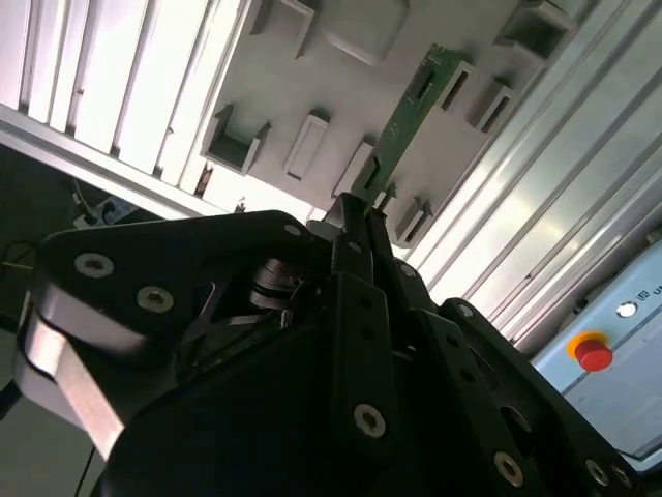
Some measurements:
The z-distance from the camera to the red button is 0.37 meters.
The real width of the red button is roughly 0.03 meters.
